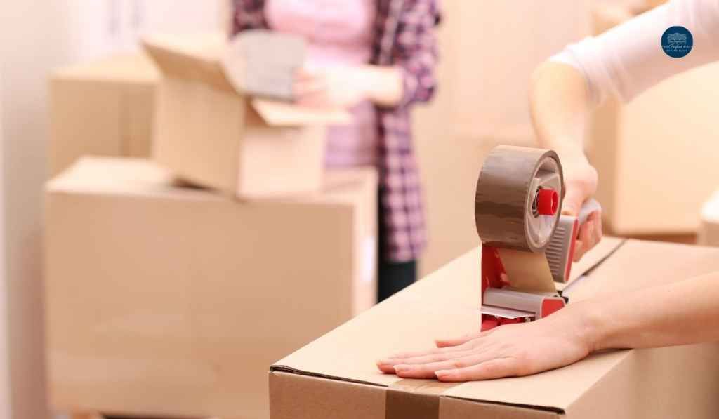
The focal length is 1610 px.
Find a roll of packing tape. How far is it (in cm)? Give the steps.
Location: (517, 198)
Opposite edges: (508, 248), (526, 147)
Size in the image = sqrt((526 - 508)^2 + (248 - 147)^2) = 103 px
Physical size: about 11.2 cm
Depth = focal length * physical size / size in the image = 1610 * 11.2 / 103 = 175.1 cm
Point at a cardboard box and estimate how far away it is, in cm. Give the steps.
Location: (231, 126)
Opposite edges: (144, 45), (320, 185)
Size in the image = sqrt((320 - 144)^2 + (185 - 45)^2) = 225 px
Physical size: about 37.1 cm
Depth = focal length * physical size / size in the image = 1610 * 37.1 / 225 = 265.5 cm
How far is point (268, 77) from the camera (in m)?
2.612
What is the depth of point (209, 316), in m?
2.679
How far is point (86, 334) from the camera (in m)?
2.706
